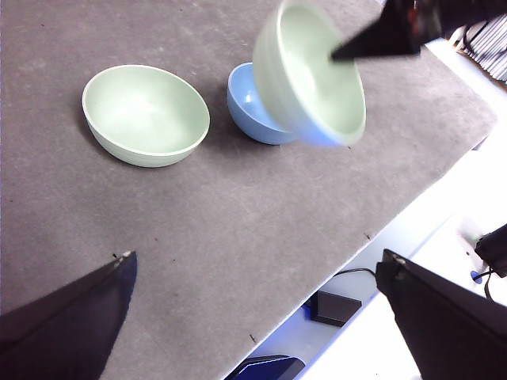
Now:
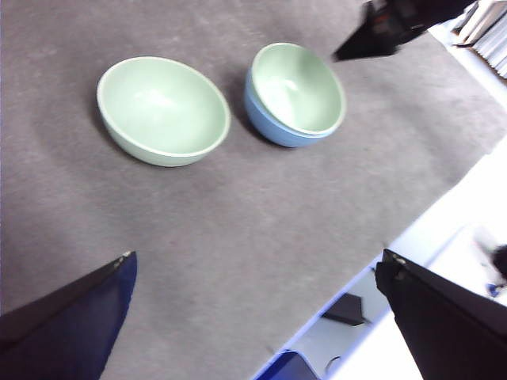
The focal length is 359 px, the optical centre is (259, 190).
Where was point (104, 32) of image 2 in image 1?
[90, 45]
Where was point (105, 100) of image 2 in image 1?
[89, 106]
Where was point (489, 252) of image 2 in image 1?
[472, 241]
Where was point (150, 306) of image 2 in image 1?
[135, 299]
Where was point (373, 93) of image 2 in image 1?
hidden
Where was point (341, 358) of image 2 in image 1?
[324, 346]
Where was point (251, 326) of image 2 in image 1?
[234, 316]
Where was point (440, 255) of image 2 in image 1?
[424, 247]
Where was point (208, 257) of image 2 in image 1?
[192, 252]
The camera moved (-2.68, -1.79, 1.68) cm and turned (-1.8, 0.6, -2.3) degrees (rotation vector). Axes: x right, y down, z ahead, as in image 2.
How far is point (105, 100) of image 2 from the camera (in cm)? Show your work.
Match in image 1: (89, 106)
Lens distortion: small
With the camera's turn undone = (89, 106) rotated by (1.8, -0.6, 2.3) degrees = (87, 87)
Parallax in x = 87 - 105 = -18 px
Pixels from centre = 87 - 259 = -172 px
Depth = (focal length * move right - pixels from centre * move ahead) / parallax = (359 * (-2.68) - (-172) * 1.68) / (-18) = (-962.12 - (-288.96)) / (-18) = -673.16 / (-18) = 37.4 cm
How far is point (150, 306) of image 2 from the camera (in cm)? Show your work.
Match in image 1: (135, 299)
Lens distortion: small
With the camera's turn undone = (135, 299) rotated by (1.8, -0.6, 2.3) degrees = (128, 282)
Parallax in y = 282 - 306 = -24 px
Pixels from centre = 282 - 190 = 92 px
Depth = (focal length * move down - pixels from centre * move ahead) / parallax = (359 * (-1.79) - 92 * 1.68) / (-24) = (-642.61 - 154.56) / (-24) = -797.17 / (-24) = 33.2 cm
